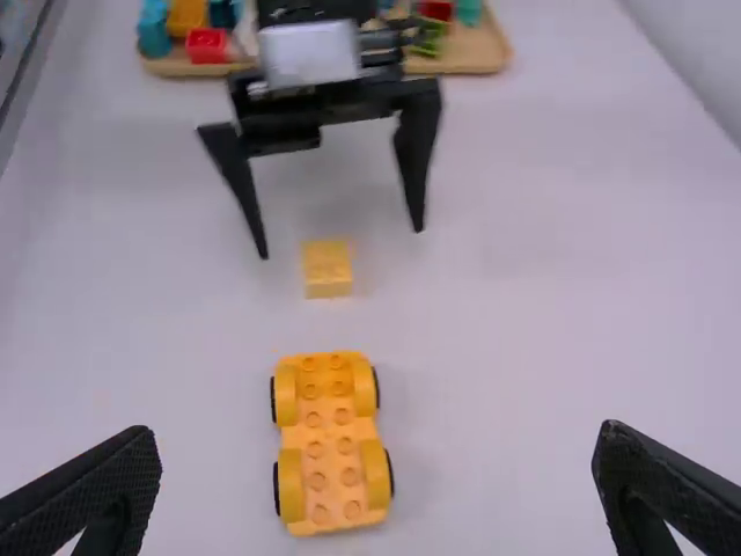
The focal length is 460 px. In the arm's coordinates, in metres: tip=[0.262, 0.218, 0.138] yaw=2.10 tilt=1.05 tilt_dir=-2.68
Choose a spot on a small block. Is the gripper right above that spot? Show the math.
Small block: pixel (327, 270)
Where the gripper would land: (342, 528)
Error right in the picture: about -0.016 m
Error up in the picture: about 0.152 m
Picture right, in the arm's axes = (cos(yaw), sin(yaw)) = (cos(2.10), sin(2.10)) = (-0.505, 0.863)
Picture up, in the arm's axes = (-sin(yaw), cos(yaw)) = (-0.863, -0.505)
Move = error right * picture right + error up * picture up = -0.016 * (-0.505, 0.863) + 0.152 * (-0.863, -0.505) = (-0.123, -0.091) m
Target = tip + move = (0.262, 0.218) + (-0.123, -0.091) = (0.139, 0.127) m
Distance to move = sqrt((-0.123)^2 + (-0.091)^2) = 0.153 m
Lined up (within 0.02 m)? 0.153 >= 0.02, so no
